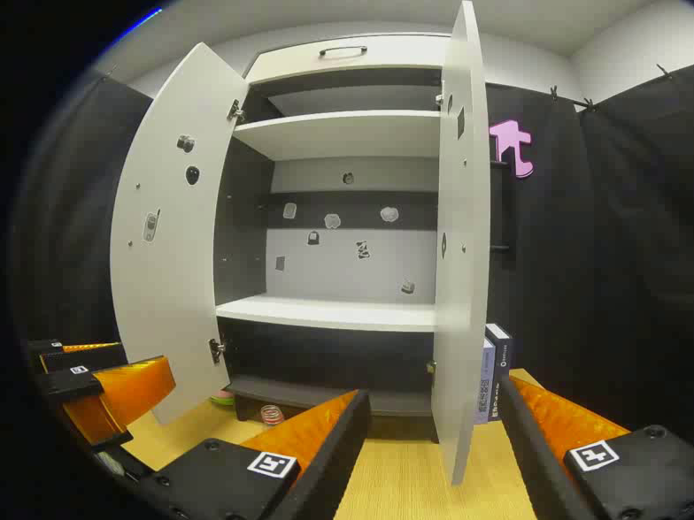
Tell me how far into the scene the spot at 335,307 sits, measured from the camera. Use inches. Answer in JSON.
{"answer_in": 26.1}

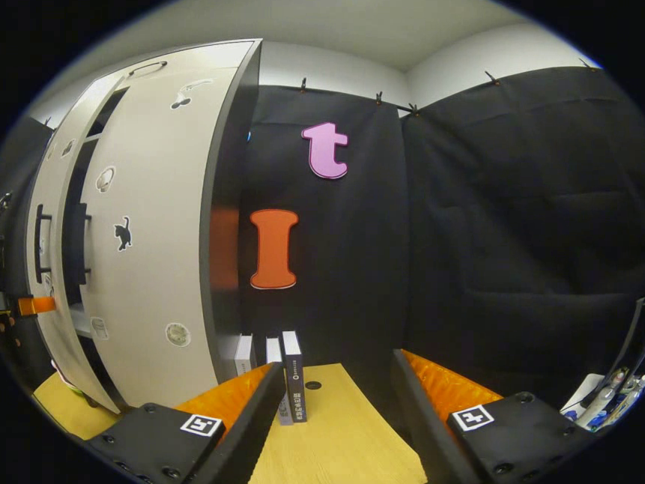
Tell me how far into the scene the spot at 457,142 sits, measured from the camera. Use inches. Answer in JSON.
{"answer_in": 32.3}

